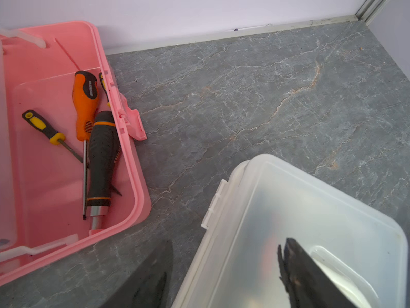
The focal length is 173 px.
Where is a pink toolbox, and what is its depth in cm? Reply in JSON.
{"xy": [56, 173], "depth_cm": 23.2}
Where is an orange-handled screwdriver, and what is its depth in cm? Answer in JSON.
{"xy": [85, 101], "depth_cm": 24.5}
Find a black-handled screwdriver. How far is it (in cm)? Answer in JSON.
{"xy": [101, 160], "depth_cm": 21.9}
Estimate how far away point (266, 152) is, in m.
0.290
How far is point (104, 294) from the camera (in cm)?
19.8
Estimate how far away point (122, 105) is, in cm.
22.4
